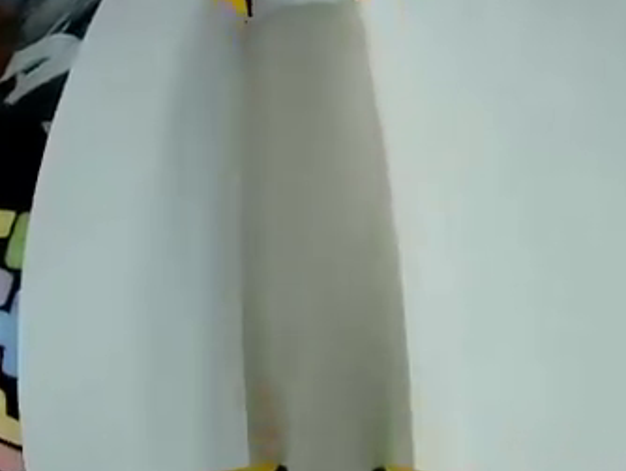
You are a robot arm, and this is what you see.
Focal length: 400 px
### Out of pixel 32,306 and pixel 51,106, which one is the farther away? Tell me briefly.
Pixel 51,106 is further away.

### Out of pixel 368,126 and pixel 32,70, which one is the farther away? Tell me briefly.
Pixel 32,70 is further away.

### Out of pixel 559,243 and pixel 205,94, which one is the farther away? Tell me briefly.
Pixel 205,94 is further away.

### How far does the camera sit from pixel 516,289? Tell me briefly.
Roughly 15.5cm from the viewpoint.

